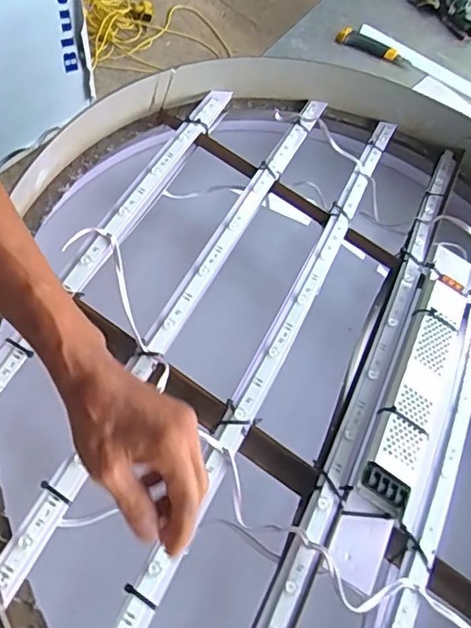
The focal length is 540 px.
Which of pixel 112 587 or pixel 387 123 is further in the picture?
pixel 387 123

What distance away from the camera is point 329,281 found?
2.517 ft

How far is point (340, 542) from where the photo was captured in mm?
548

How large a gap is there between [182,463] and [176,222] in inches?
17.45

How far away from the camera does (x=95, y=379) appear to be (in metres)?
0.375

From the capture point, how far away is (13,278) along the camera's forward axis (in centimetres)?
37.3

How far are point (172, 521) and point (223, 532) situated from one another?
224 millimetres

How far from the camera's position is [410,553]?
0.568 metres

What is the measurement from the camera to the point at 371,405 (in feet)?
1.999

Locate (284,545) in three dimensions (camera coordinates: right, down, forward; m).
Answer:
(0.043, 0.214, 0.548)

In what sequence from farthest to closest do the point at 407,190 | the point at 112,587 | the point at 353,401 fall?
1. the point at 407,190
2. the point at 353,401
3. the point at 112,587

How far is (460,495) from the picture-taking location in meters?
0.790

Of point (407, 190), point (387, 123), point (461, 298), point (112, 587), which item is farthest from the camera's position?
point (407, 190)

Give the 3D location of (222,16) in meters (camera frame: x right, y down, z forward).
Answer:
(-0.058, -1.344, 2.286)

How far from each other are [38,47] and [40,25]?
0.198 ft

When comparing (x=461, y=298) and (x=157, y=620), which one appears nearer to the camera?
(x=157, y=620)

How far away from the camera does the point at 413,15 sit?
1265mm

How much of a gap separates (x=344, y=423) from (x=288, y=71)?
54.2 cm

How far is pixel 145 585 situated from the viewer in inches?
19.30

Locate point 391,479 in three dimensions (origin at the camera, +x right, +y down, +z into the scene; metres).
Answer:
(0.150, 0.157, 0.568)

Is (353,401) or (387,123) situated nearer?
(353,401)

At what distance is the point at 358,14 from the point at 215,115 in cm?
59.2

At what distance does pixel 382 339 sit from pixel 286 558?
26.3 centimetres
